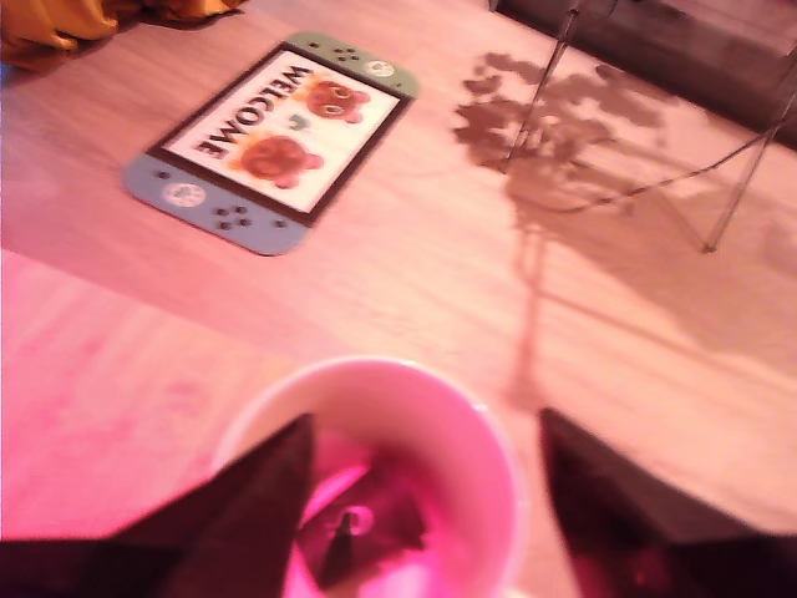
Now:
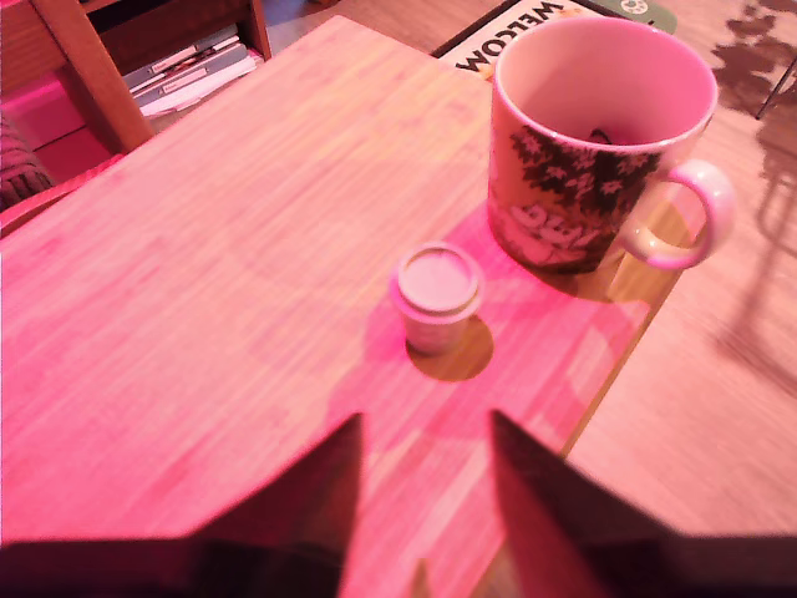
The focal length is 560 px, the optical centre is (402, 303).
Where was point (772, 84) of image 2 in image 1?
[509, 139]
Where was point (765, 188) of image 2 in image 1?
[519, 239]
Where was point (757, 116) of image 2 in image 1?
[503, 171]
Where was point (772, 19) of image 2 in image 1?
[499, 78]
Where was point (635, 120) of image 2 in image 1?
[416, 450]
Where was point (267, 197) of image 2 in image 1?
out of view
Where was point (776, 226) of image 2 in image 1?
[534, 272]
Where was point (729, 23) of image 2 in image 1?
[465, 82]
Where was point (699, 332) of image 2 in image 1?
[491, 390]
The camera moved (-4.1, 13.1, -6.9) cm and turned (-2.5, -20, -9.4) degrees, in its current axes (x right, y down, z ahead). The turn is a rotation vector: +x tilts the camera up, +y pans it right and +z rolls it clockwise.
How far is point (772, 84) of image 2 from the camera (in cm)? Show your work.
Match in image 1: (509, 139)
Lens distortion: small
Without the rotation = (509, 139) rotated by (2.5, 20, 9.4) degrees = (773, 125)
Shift in y = 125 - 84 = 41 px
Pixels from centre = 125 - 303 = -178 px
Depth = (focal length * move down - pixels from centre * move ahead) / shift = (560 * 13.1 - (-178) * (-6.9)) / 41 = (7336 - 1228.2) / 41 = 6107.8 / 41 = 149.0 cm
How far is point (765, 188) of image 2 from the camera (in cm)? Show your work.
Match in image 1: (519, 239)
Lens distortion: small
Without the rotation = (519, 239) rotated by (2.5, 20, 9.4) degrees = (763, 243)
Shift in y = 243 - 188 = 55 px
Pixels from centre = 243 - 303 = -60 px
Depth = (focal length * move down - pixels from centre * move ahead) / shift = (560 * 13.1 - (-60) * (-6.9)) / 55 = (7336 - 414) / 55 = 6922 / 55 = 125.9 cm
